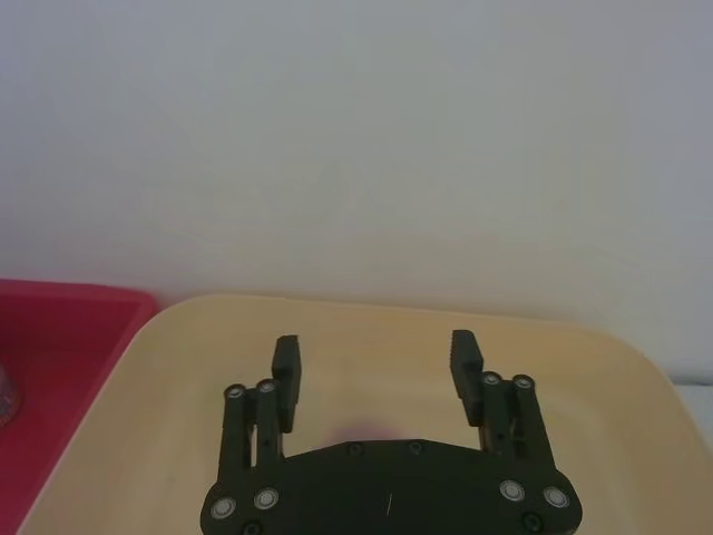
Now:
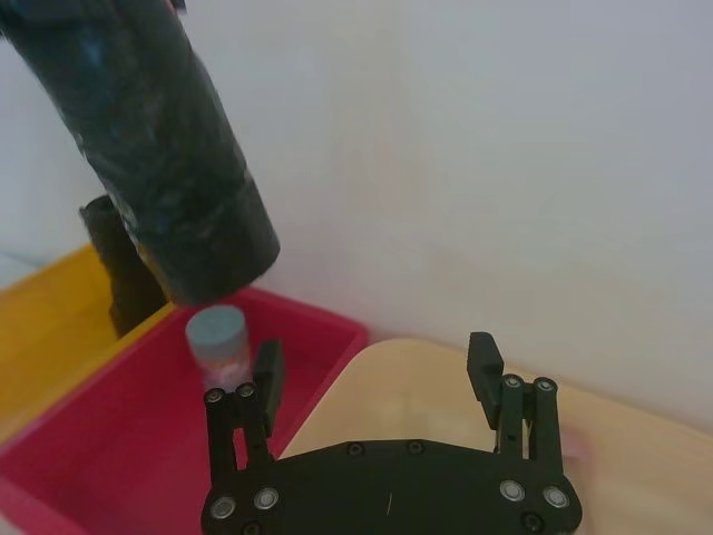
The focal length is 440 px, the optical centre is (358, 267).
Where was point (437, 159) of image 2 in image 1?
[168, 64]
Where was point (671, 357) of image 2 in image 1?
[463, 252]
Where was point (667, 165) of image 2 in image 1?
[424, 43]
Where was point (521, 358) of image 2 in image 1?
[329, 286]
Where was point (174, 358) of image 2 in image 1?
out of view
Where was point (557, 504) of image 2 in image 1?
on the gripper
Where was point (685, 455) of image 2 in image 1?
[487, 340]
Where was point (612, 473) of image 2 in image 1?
[433, 374]
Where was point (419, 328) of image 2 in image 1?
[213, 278]
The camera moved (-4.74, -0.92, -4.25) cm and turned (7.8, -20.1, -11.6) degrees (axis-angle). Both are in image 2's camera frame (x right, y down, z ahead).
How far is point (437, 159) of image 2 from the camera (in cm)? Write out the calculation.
Match in image 1: (168, 64)
Lens distortion: small
Without the rotation = (168, 64) rotated by (-7.8, 20.1, 11.6) degrees = (370, 128)
Shift in x = 370 - 437 = -67 px
Pixels from centre = 370 - 358 = 12 px
Depth = (focal length * move right - pixels from centre * move ahead) / shift = (440 * (-4.74) - 12 * (-4.25)) / (-67) = (-2085.6 - (-51)) / (-67) = -2034.6 / (-67) = 30.4 cm
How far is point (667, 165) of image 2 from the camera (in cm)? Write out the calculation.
Match in image 1: (424, 43)
Lens distortion: small
Without the rotation = (424, 43) rotated by (-7.8, 20.1, 11.6) degrees = (632, 124)
Shift in y = 124 - 165 = -41 px
Pixels from centre = 124 - 267 = -143 px
Depth = (focal length * move down - pixels from centre * move ahead) / shift = (440 * (-0.92) - (-143) * (-4.25)) / (-41) = (-404.8 - 607.75) / (-41) = -1012.55 / (-41) = 24.7 cm
